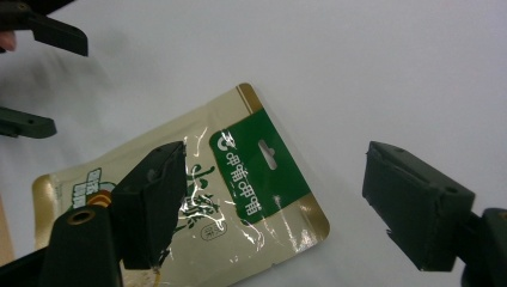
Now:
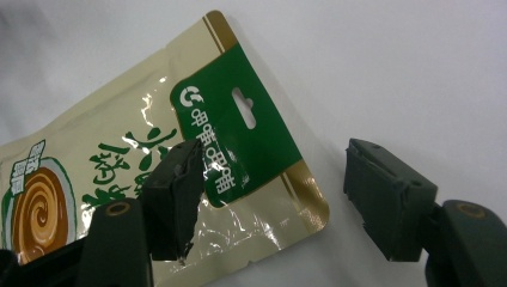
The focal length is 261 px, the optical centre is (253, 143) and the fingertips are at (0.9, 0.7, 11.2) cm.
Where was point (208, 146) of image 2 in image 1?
[240, 180]
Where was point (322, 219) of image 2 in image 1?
[324, 232]
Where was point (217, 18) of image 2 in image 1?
[247, 88]
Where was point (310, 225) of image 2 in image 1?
[316, 236]
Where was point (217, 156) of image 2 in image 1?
[246, 188]
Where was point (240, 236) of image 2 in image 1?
[264, 246]
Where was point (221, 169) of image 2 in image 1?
[249, 197]
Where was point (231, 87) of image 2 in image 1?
[257, 139]
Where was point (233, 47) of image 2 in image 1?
[259, 110]
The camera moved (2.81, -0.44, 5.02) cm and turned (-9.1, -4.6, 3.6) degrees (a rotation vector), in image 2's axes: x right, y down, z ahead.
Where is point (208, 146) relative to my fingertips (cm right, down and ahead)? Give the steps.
In image 1: (240, 180)
Lens distortion: small
Corrected for the turn = (240, 180) rotated by (9.1, 4.6, -3.6) degrees = (262, 138)
Parallax in x = 262 − 208 = 54 px
Pixels from centre = 262 − 253 = 9 px
Depth = (focal length × move right − pixels from centre × move ahead) / parallax = (261 × 2.81 − 9 × 5.02) / 54 = (733.41 − 45.18) / 54 = 688.23 / 54 = 12.7 cm
Right of the camera = (x − centre x) × depth / focal length = (208 − 253) × 12.7 / 261 = -2.2 cm
Down from the camera = (y − centre y) × depth / focal length = (146 − 143) × 12.7 / 261 = 0.1 cm
From the fingertips = (right, down, depth) − fingertips = (-2.2, 0.1, 12.7) − (0.9, 0.7, 11.2) = (-3.1, -0.6, 1.5) cm
Would the fingertips close on that exact spot? no
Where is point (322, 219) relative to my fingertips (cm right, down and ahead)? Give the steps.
In image 1: (324, 232)
Lens distortion: small
Corrected for the turn = (324, 232) rotated by (9.1, 4.6, -3.6) degrees = (348, 184)
Parallax in y = 184 − 219 = -35 px
Pixels from centre = 184 − 143 = 41 px
Depth = (focal length × move down − pixels from centre × move ahead) / parallax = (261 × (-0.44) − 41 × 5.02) / (-35) = (-114.84 − 205.82) / (-35) = -320.66 / (-35) = 9.2 cm
Right of the camera = (x − centre x) × depth / focal length = (322 − 253) × 9.2 / 261 = 2.4 cm
Down from the camera = (y − centre y) × depth / focal length = (219 − 143) × 9.2 / 261 = 2.7 cm
From the fingertips = (right, down, depth) − fingertips = (2.4, 2.7, 9.2) − (0.9, 0.7, 11.2) = (1.5, 2.0, -2.0) cm
Would the fingertips close on that exact spot? maybe
